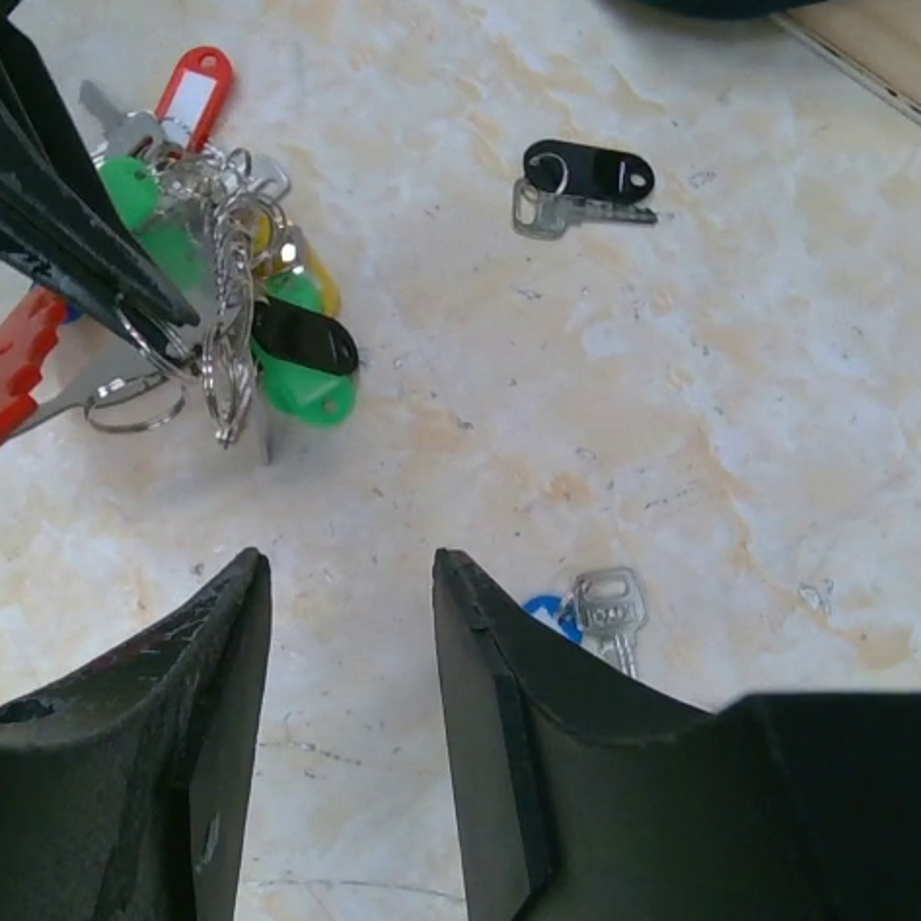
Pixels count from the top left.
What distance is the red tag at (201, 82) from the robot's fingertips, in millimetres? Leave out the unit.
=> 226
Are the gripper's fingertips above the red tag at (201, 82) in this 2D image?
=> no
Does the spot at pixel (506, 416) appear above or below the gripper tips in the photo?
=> above
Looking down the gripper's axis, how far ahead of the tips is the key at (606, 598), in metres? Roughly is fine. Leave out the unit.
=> 0.04
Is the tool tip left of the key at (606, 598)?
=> yes
